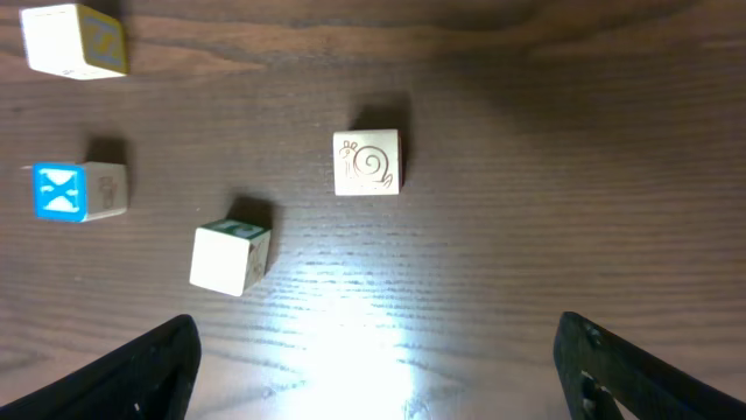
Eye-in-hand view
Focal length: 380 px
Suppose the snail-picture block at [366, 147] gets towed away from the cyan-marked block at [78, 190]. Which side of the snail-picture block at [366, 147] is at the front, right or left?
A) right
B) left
A
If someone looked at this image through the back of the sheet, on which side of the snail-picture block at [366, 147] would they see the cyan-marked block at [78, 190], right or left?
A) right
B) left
A
